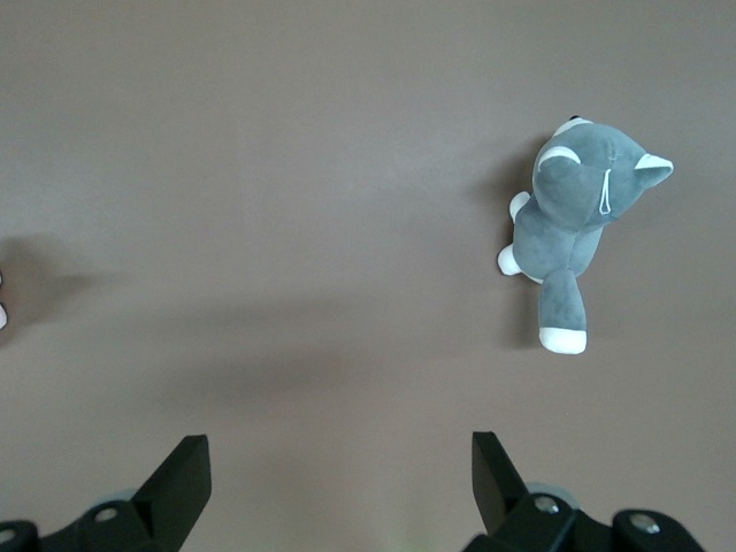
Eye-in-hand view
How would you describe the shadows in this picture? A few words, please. Soft and blurry
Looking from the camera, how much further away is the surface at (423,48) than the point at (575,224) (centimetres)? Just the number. 8.2
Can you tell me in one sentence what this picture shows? A grey and white plush animal lies on a plain greyish-beige surface, with two black gripper fingers at the bottom and a bit of another object at the left edge.
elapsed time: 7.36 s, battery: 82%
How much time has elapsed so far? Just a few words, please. 7.36 s
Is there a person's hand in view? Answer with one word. No
